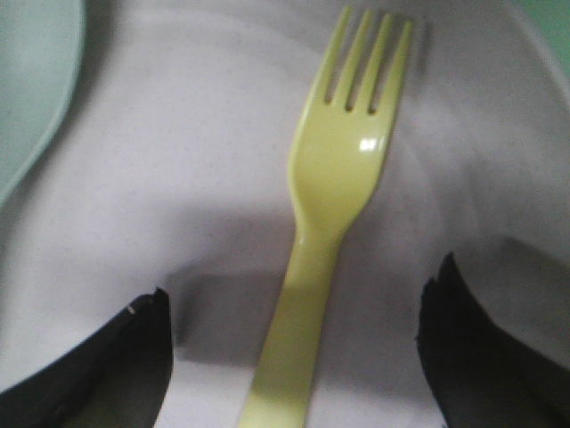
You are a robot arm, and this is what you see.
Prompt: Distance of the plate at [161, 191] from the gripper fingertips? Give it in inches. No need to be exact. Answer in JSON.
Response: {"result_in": 2}

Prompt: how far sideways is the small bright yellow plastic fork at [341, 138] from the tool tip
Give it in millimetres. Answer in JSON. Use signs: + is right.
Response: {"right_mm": 13}

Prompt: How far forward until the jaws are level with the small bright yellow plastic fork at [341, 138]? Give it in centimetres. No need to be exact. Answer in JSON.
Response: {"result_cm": 2}

